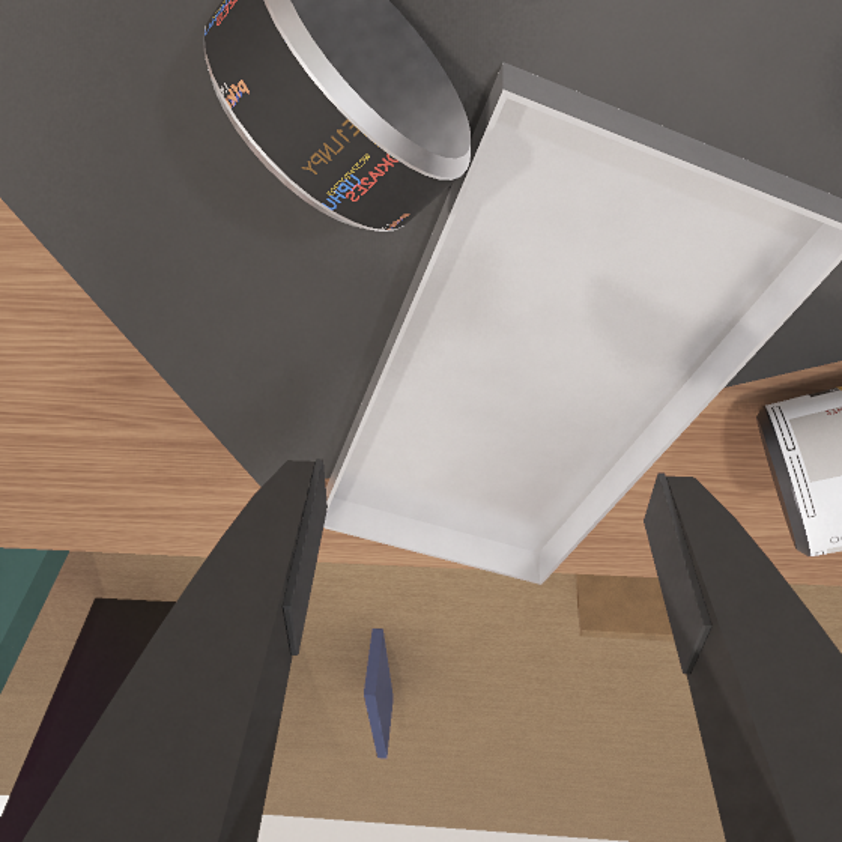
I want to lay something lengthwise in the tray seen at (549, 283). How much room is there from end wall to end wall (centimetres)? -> approximately 27 centimeters
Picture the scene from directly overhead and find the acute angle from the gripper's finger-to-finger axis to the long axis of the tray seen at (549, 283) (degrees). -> approximately 71 degrees
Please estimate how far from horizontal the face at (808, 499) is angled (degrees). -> approximately 37 degrees
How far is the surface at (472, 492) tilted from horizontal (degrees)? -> approximately 0 degrees
